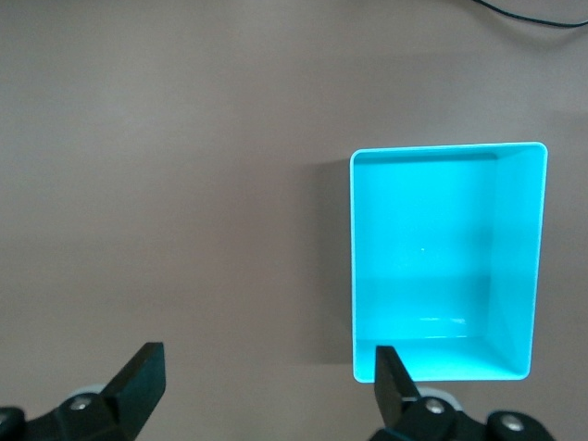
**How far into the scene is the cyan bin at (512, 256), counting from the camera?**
Close to 50.2 centimetres.

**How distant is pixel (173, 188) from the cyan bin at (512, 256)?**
It's about 51.1 centimetres.

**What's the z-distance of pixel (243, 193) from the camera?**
55.6 centimetres, roughly.

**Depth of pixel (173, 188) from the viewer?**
That's 55.9 centimetres.

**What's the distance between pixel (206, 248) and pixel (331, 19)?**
Somewhere around 38.9 centimetres.

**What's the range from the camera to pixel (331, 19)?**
Around 50.9 centimetres.

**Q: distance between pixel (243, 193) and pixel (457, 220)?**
About 33.3 centimetres apart.

